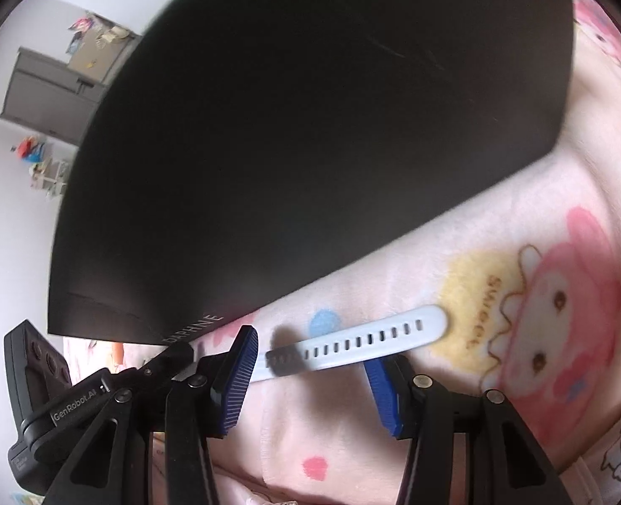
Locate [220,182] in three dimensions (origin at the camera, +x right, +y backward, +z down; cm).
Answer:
(-2.4, -6.5, -1.9)

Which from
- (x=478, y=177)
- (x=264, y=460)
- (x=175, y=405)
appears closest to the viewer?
(x=175, y=405)

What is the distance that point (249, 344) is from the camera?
0.105m

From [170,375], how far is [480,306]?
0.193 metres

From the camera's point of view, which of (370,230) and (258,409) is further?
(258,409)

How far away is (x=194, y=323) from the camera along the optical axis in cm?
14.5

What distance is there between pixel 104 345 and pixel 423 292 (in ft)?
1.228

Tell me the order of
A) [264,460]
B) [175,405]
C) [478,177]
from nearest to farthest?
[175,405]
[478,177]
[264,460]

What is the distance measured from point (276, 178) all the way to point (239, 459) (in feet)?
0.534

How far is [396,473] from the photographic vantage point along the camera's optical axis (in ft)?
0.243

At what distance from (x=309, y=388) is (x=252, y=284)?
5.7cm

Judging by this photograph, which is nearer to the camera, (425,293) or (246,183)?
(246,183)

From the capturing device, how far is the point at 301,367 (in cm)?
11.1

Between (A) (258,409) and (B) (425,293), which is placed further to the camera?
(A) (258,409)

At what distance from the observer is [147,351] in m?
0.186

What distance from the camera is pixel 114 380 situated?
0.455 feet

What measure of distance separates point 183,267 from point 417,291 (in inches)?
3.75

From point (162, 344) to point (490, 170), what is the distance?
0.225 metres

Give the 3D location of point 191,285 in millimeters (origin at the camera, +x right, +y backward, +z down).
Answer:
(-54, -108, 15)

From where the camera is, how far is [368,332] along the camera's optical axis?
0.329 feet

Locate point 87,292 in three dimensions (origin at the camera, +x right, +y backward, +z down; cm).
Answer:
(-10.6, -8.8, 1.7)

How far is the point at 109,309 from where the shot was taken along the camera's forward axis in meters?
0.105

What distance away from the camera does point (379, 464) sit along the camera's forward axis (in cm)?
8.0
